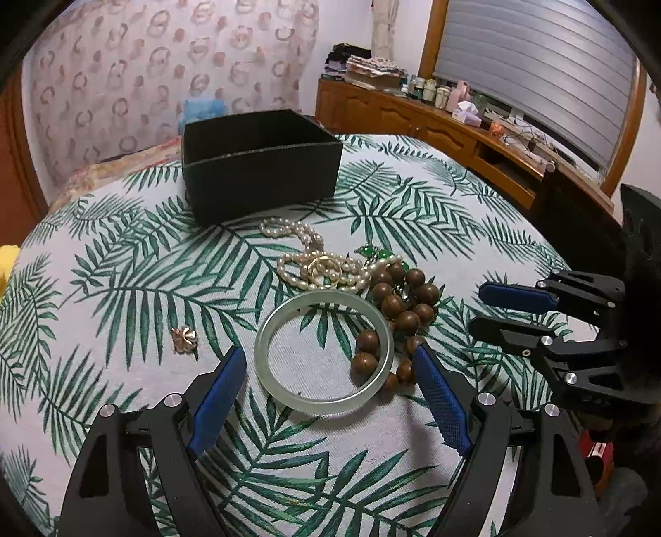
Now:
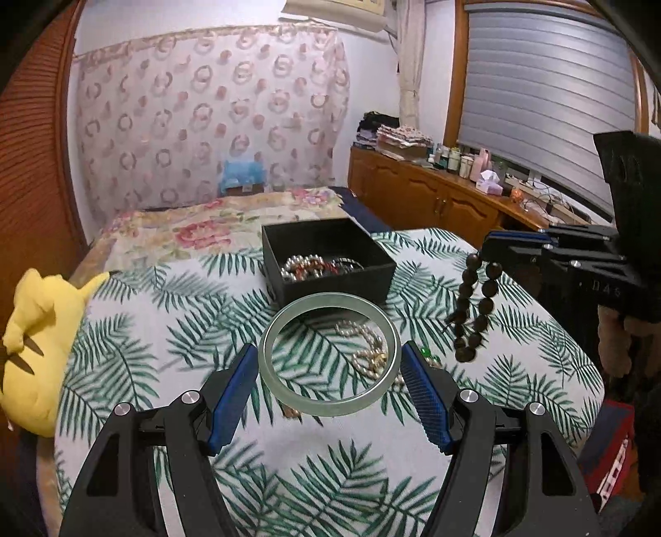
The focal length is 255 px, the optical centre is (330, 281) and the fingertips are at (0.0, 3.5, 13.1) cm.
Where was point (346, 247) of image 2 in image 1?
[288, 143]
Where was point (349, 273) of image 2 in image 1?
[277, 150]
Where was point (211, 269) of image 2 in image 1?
[132, 186]
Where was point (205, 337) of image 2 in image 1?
[107, 258]
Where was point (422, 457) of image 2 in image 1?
[384, 417]
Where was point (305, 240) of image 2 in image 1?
[235, 136]
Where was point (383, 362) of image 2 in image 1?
[324, 270]
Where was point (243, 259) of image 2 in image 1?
[168, 170]
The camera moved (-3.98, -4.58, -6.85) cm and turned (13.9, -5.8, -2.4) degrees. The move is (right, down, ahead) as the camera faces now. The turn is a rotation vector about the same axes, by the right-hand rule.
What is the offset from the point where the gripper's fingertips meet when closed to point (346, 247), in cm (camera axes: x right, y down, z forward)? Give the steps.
Same point in image 1: (288, 143)
Lens distortion: too large to triangulate
Estimated depth ≈ 37.4 cm
Right of the camera = (x − centre x) × depth / focal length = (346 − 330) × 37.4 / 255 = 2.3 cm
Down from the camera = (y − centre y) × depth / focal length = (247 − 281) × 37.4 / 255 = -5.0 cm
From the fingertips = (right, down, depth) − fingertips = (2.3, -5.0, 37.4) − (0.0, 3.5, 13.1) = (2.3, -8.5, 24.3) cm
If I closed now, would that point be between the fingertips? no
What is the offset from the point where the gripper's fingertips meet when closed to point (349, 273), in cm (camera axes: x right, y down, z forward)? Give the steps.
Same point in image 1: (277, 150)
Lens distortion: too large to triangulate
Estimated depth ≈ 25.4 cm
Right of the camera = (x − centre x) × depth / focal length = (349 − 330) × 25.4 / 255 = 1.9 cm
Down from the camera = (y − centre y) × depth / focal length = (273 − 281) × 25.4 / 255 = -0.8 cm
From the fingertips = (right, down, depth) − fingertips = (1.9, -0.8, 25.4) − (0.0, 3.5, 13.1) = (1.9, -4.3, 12.3) cm
If I closed now, would that point be between the fingertips? no
